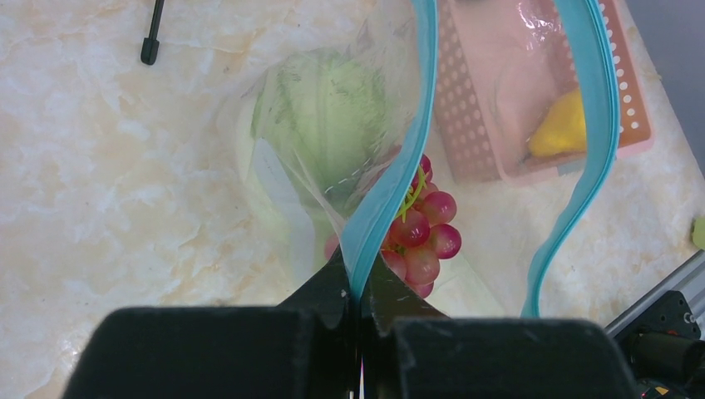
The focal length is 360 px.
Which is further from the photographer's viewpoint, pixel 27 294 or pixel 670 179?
pixel 670 179

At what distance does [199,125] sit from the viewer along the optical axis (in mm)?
323

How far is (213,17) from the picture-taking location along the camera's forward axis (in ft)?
1.105

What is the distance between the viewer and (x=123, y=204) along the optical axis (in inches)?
11.77

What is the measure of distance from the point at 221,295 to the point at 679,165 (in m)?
0.624

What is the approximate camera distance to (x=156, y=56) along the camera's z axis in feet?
1.045

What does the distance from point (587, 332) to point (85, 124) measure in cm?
37.1

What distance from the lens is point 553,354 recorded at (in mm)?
31

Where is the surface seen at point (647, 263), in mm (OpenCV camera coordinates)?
(381, 84, 468)

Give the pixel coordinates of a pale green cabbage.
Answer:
(329, 113)

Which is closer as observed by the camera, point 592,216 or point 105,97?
point 105,97

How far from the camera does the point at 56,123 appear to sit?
0.954 feet

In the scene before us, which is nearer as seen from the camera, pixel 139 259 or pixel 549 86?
pixel 139 259

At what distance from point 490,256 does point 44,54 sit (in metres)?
0.458

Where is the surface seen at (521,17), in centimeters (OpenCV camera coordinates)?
(20.1, -22.5, 43.9)

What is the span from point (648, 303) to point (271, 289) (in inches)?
18.62

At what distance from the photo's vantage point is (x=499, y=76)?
1.391 ft

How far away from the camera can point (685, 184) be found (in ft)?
1.658
